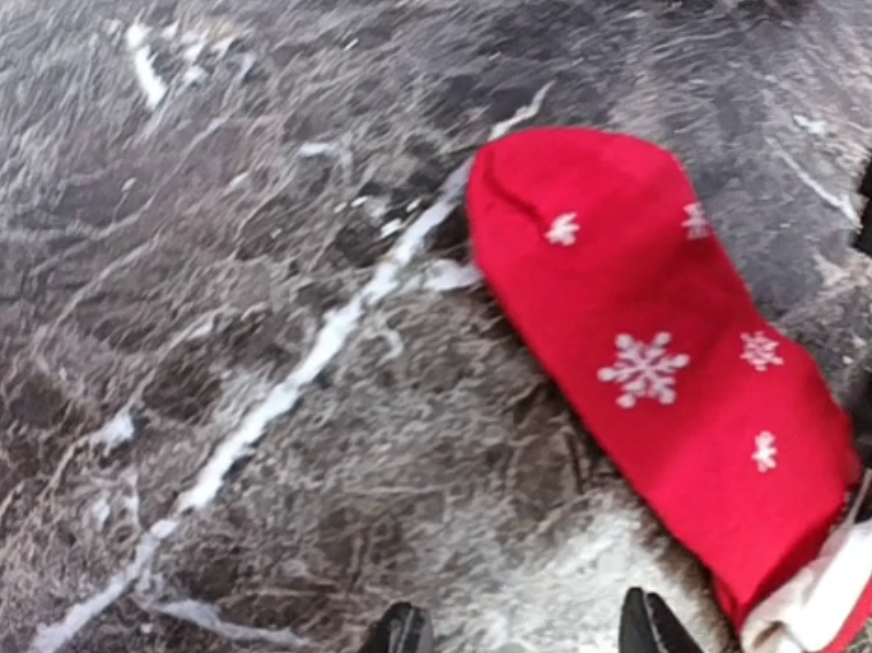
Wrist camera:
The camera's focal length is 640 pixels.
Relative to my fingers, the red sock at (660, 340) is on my right.
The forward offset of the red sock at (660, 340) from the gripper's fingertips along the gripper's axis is 0.091 m.
